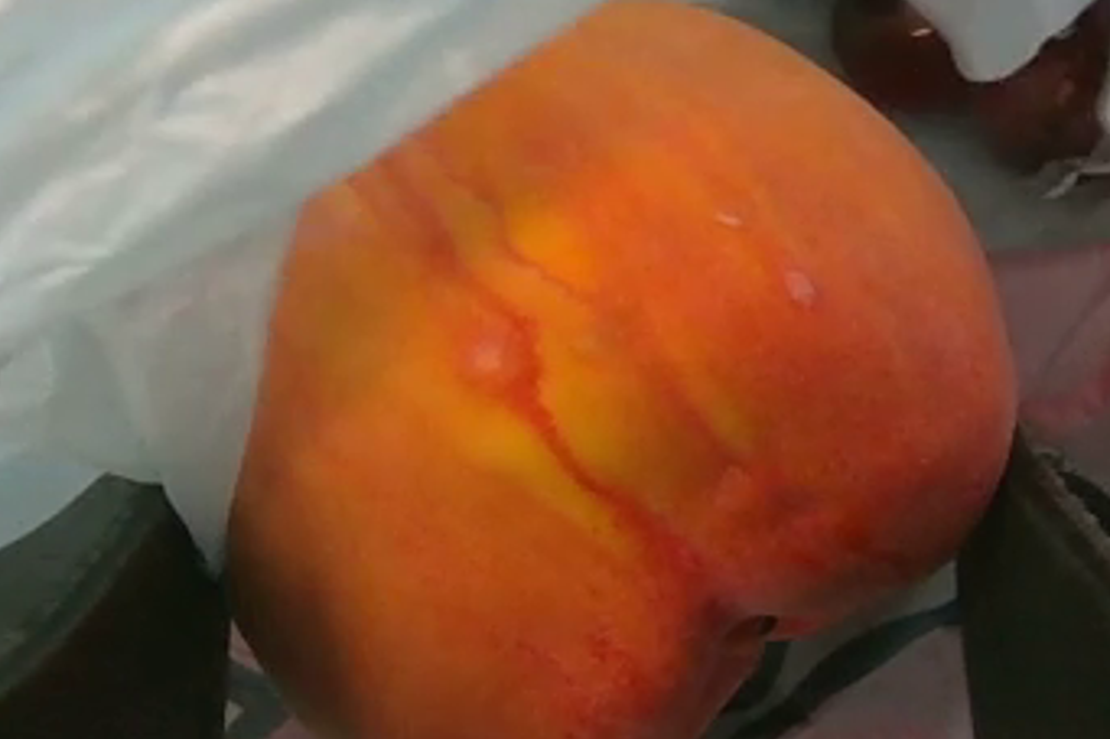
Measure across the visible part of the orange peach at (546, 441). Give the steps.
Real span: about 7.0 cm
Edges: (247, 642), (936, 180)
Apparent span = sqrt((936 - 247)^2 + (642 - 180)^2) = 830 px
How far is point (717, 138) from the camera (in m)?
0.112
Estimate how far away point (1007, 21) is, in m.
0.135
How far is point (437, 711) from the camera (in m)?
0.112
